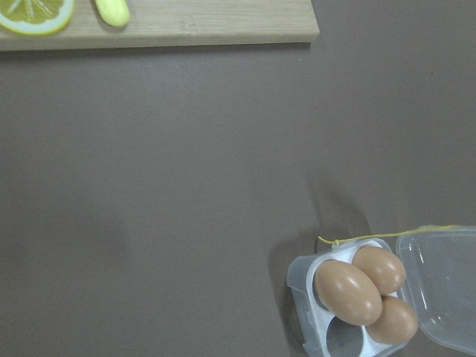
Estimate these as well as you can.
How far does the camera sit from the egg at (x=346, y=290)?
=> 27.1 cm
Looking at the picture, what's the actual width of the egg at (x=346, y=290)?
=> 4.0 cm
